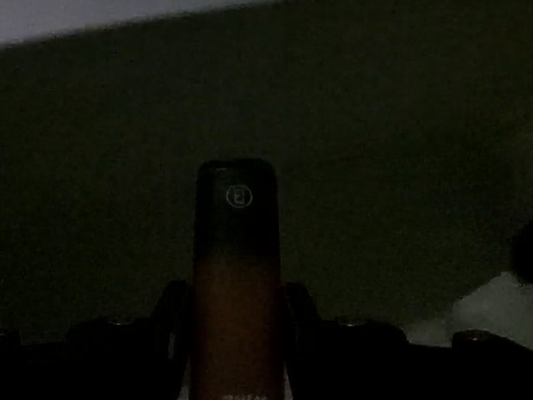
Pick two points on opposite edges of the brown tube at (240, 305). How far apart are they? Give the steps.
True size ≈ 2.0 cm
Endpoints: (194, 305), (281, 305)
Size in pixels = 281 − 194 = 87 px
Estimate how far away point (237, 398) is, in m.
0.11
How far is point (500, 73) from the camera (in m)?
0.27
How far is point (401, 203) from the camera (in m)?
0.29
